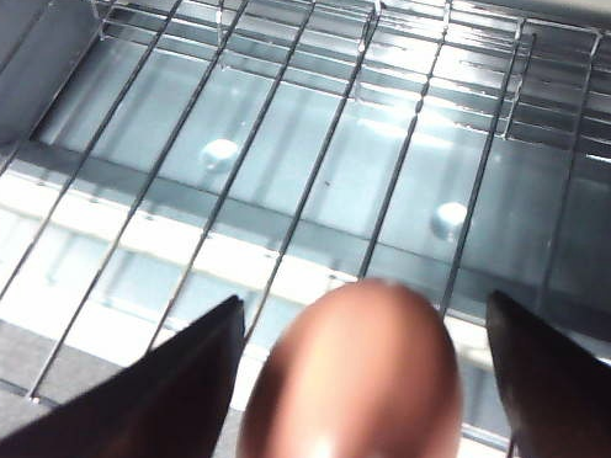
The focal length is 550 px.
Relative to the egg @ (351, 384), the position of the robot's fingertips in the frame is higher.
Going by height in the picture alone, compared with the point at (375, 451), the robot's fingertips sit higher.
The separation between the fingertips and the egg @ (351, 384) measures 0.027 m.
